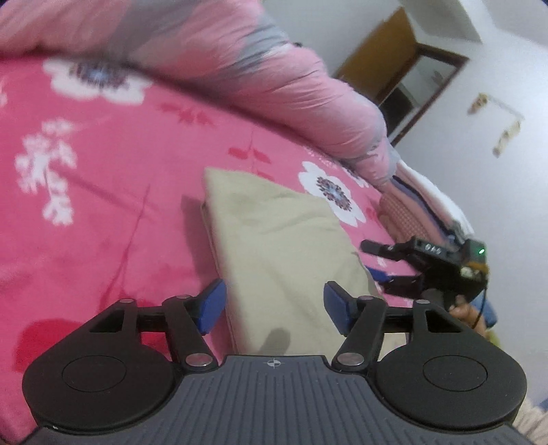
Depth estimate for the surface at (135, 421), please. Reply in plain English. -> The surface at (135, 421) appears at a camera distance of 3.6 centimetres.
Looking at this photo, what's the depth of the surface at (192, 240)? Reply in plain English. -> The estimated depth of the surface at (192, 240) from the camera is 22.7 centimetres.
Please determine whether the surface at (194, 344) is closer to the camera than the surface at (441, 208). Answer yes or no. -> Yes.
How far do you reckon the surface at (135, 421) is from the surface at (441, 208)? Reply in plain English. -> Going straight from the surface at (135, 421) to the surface at (441, 208) covers 74.5 centimetres.
